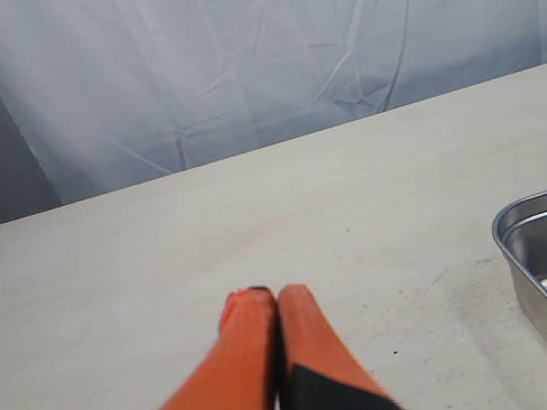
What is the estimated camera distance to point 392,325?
1.261 feet

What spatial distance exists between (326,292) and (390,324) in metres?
0.062

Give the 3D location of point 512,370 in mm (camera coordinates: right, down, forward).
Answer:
(139, 96, 329)

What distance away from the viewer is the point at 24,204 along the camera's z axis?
31.41 inches

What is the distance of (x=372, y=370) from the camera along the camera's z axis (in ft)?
1.170

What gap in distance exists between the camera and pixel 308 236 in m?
0.502

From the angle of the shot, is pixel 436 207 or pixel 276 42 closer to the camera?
pixel 436 207

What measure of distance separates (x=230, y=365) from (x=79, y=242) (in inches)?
22.19

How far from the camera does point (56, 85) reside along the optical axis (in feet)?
2.318

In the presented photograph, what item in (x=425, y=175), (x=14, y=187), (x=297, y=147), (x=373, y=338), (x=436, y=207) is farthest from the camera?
(x=14, y=187)

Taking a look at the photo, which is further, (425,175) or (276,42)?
(276,42)

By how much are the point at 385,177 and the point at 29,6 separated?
18.27 inches

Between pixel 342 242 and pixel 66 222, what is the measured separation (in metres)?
0.357

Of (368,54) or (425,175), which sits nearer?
(425,175)

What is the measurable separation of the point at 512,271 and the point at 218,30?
0.484m

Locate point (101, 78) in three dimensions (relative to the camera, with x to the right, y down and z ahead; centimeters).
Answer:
(-22.1, -16.2, 70.6)

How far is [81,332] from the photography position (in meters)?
0.472

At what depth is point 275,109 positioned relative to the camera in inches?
29.19

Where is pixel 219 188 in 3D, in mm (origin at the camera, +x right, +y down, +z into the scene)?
(-62, -19, 632)

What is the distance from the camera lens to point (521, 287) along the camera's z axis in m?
0.334

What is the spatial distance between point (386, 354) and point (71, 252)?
0.374 metres

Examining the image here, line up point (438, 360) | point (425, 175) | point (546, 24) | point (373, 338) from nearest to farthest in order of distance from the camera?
1. point (438, 360)
2. point (373, 338)
3. point (425, 175)
4. point (546, 24)

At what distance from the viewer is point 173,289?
487mm
